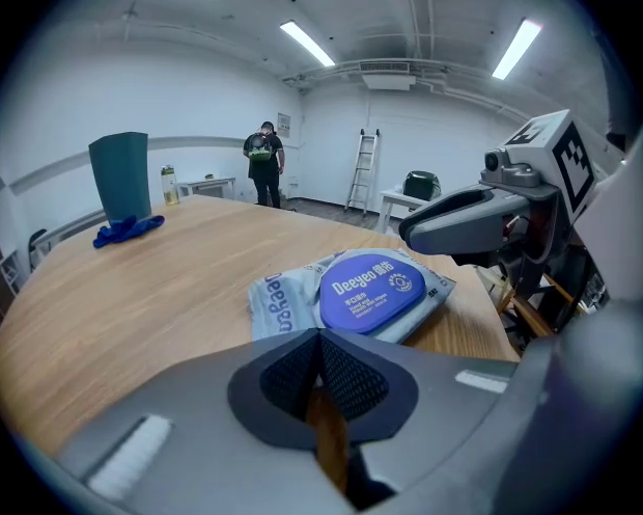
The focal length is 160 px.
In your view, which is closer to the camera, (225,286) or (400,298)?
(400,298)

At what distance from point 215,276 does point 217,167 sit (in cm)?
313.4

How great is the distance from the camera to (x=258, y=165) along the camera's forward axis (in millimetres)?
2058

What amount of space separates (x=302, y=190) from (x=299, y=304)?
14.734 ft

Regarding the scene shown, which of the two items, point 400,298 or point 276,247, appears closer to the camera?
point 400,298

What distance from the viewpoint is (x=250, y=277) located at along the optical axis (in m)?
0.17

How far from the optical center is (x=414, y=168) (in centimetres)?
267.2

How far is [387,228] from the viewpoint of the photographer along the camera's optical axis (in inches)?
89.24

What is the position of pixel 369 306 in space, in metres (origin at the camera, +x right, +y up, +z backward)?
(0.037, -0.038, -0.115)

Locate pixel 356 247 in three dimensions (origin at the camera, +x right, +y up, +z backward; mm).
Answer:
(61, 17, -269)

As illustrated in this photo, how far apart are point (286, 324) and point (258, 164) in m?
2.60

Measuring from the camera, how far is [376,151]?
2874 mm

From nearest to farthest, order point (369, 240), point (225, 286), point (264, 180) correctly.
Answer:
1. point (225, 286)
2. point (369, 240)
3. point (264, 180)

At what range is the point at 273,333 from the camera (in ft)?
0.34

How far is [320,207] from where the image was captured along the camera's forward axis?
12.052 feet

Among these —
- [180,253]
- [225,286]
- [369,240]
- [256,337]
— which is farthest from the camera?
[369,240]

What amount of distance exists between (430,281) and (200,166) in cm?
318.2

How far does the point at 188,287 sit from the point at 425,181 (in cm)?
158.9

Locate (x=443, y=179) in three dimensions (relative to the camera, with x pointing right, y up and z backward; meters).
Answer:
(2.452, 1.544, -2.467)

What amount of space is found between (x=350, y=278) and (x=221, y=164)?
327.6 centimetres

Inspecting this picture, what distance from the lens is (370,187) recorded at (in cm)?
325.9

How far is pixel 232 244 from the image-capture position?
24.1 cm

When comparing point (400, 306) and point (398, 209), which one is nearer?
point (400, 306)
